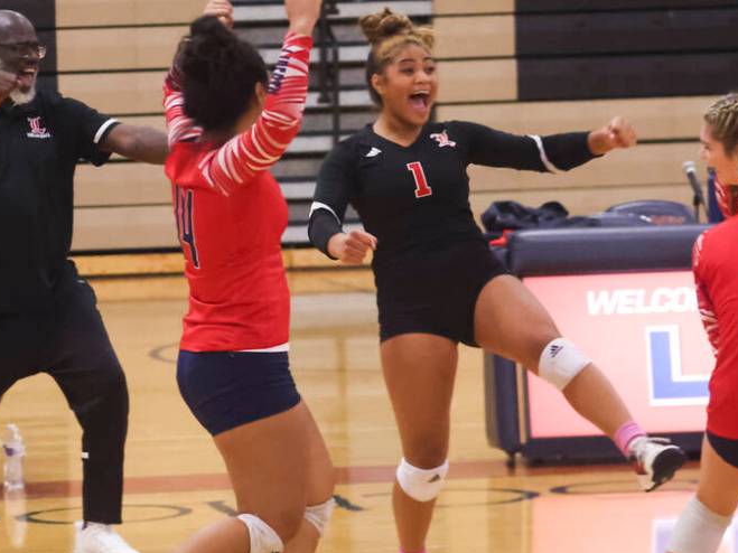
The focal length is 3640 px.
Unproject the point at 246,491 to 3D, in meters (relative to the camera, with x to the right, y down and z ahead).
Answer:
(-0.28, 0.49, 8.22)

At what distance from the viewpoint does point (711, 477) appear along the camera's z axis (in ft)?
27.3

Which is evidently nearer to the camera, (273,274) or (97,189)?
(273,274)

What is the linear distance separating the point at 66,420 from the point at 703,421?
4.84m

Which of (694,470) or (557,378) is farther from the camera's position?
(694,470)

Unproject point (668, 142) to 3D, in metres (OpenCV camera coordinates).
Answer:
(2.73, -1.22, 33.25)

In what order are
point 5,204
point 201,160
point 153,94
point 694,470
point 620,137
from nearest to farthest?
point 201,160, point 620,137, point 5,204, point 694,470, point 153,94

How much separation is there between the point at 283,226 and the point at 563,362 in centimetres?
133

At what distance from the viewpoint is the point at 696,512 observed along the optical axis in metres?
8.39

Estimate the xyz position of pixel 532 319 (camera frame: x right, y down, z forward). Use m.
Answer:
(0.43, 0.11, 9.66)

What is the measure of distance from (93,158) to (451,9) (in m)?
21.0

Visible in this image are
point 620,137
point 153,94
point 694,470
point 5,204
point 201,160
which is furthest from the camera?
point 153,94

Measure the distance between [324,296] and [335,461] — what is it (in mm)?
14045

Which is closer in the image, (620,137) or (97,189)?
(620,137)

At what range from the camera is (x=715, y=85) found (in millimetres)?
33230

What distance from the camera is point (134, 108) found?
32.2 metres

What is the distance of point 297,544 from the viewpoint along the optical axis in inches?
341

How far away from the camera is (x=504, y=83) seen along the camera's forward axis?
108ft

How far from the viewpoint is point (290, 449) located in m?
8.17

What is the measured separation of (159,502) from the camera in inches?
552

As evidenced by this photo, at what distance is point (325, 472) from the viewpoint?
28.6 feet

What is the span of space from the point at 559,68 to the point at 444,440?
23383 millimetres

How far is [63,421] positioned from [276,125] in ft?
36.7
